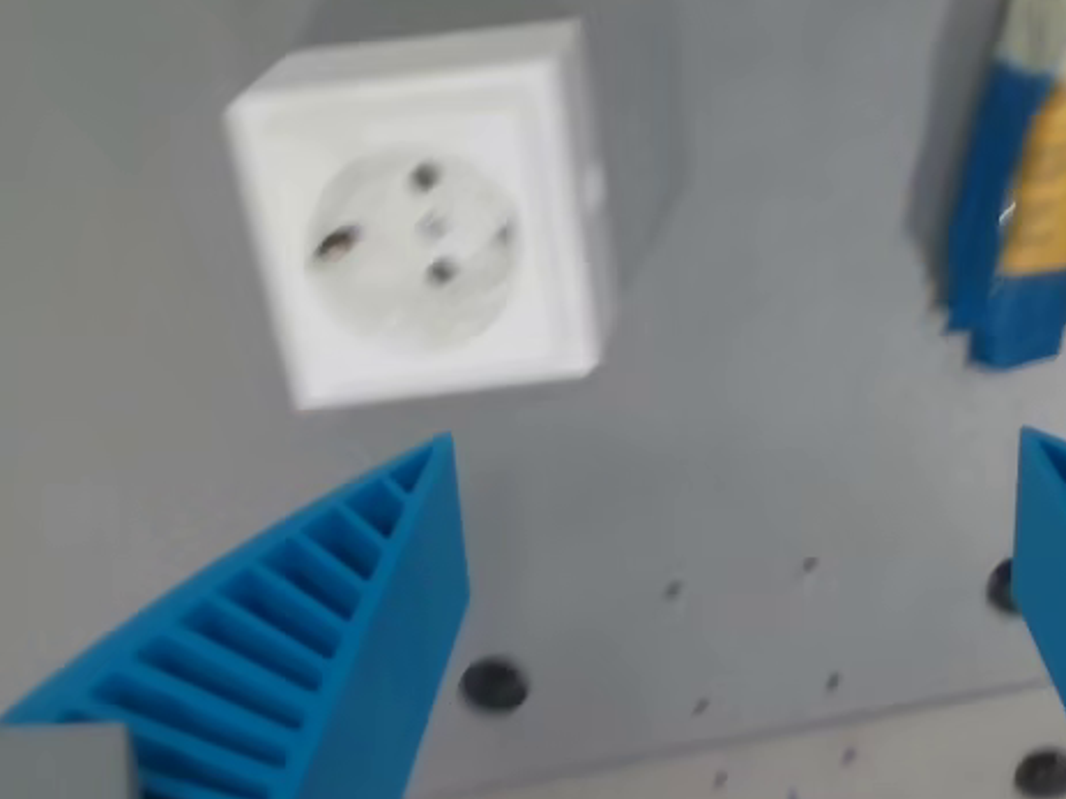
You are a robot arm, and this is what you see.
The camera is 31.3 cm above the table.
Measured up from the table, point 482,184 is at 4.6 cm.
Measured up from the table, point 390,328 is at 4.5 cm.
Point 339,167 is 4.7 cm above the table.
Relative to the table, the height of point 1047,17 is 3.1 cm.
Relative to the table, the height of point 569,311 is 4.9 cm.
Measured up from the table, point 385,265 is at 3.4 cm.
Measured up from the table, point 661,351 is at 0.0 cm.
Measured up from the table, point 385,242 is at 3.3 cm.
